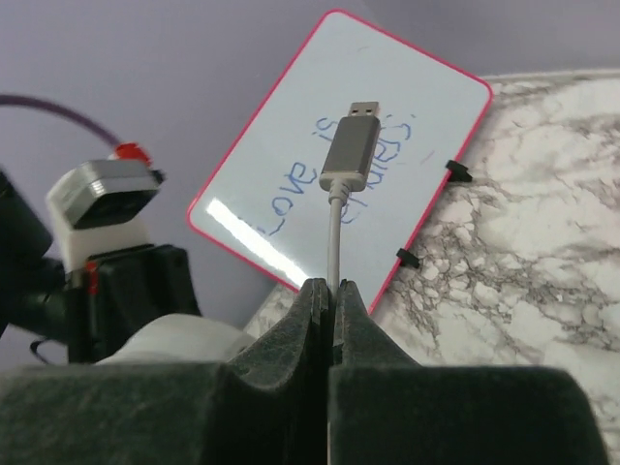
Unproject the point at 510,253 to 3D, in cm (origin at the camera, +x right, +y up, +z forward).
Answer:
(24.1, -2.5, 48.4)

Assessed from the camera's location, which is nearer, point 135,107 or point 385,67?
point 385,67

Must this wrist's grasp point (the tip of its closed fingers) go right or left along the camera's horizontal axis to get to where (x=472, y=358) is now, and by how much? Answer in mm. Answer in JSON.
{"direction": "right", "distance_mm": 170}

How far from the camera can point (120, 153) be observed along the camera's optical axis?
10.73 inches

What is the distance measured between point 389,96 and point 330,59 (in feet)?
0.361

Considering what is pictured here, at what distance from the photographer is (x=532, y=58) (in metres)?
0.615

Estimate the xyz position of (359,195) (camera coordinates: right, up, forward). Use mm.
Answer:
(73, 54, 603)

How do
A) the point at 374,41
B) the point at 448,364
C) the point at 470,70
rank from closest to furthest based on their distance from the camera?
the point at 448,364
the point at 374,41
the point at 470,70

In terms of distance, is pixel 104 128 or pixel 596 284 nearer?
pixel 596 284

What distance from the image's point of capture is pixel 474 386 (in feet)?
0.103

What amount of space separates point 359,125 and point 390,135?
18.28 inches

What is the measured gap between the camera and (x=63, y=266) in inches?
12.13

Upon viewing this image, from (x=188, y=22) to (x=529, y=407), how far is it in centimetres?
76.9

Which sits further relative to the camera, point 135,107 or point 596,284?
point 135,107

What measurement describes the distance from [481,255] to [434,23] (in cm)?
43.6

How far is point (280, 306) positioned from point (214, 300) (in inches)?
5.55

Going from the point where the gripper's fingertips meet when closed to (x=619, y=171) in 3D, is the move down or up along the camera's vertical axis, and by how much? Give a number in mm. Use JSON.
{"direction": "up", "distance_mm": 88}

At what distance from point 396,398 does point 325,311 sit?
80 millimetres

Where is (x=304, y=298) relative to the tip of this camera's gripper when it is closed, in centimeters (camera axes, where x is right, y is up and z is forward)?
(-1.1, 0.1, -2.8)

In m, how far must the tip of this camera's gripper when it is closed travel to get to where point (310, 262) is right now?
0.441

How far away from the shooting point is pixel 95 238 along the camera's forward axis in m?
0.267

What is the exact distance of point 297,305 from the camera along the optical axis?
115mm

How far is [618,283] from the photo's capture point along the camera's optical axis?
379mm

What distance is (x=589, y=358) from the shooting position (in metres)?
0.363

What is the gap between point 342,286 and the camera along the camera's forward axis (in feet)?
0.435

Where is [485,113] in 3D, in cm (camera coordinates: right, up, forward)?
(28.5, 19.2, 65.6)

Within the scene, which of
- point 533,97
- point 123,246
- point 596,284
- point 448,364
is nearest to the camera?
point 123,246
